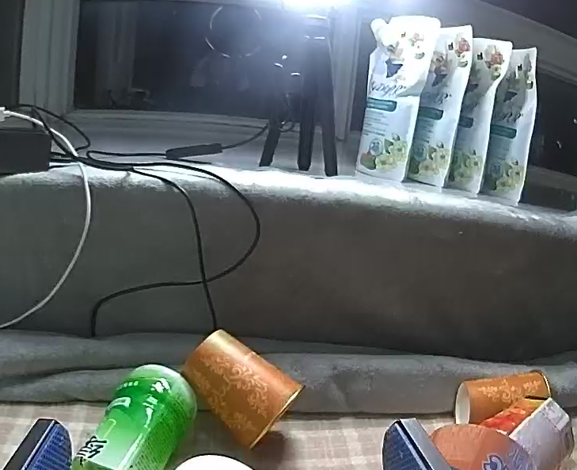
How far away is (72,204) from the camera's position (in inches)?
15.71

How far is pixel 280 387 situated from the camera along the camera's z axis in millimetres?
360

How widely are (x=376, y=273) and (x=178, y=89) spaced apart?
0.866m

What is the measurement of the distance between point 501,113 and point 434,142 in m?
0.131

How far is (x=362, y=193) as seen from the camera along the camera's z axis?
457 millimetres

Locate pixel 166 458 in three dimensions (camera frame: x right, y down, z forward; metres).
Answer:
(-0.086, 0.161, 0.319)

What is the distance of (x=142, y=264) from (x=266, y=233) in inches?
4.52

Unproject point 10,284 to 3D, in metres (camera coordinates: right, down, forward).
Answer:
(-0.262, 0.041, 0.407)

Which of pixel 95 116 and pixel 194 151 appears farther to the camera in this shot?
pixel 95 116

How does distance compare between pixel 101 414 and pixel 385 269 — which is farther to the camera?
pixel 385 269

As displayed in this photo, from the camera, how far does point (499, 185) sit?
669mm

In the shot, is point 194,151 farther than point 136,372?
Yes

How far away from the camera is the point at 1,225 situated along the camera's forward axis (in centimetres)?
39.0

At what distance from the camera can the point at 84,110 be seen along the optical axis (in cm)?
110.8

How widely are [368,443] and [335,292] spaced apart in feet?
0.481

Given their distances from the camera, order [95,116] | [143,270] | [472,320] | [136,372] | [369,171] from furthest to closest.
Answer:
[95,116]
[369,171]
[472,320]
[143,270]
[136,372]

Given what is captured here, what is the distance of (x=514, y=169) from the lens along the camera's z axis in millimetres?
652

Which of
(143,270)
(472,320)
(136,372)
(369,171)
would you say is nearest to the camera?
(136,372)

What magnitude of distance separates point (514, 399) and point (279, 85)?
0.381 meters

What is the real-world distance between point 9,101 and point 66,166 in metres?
0.740

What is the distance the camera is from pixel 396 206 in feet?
1.499

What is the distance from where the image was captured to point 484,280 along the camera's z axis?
0.493 metres

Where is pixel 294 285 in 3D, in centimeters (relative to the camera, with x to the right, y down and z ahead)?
(0.6, 4.7, 45.8)
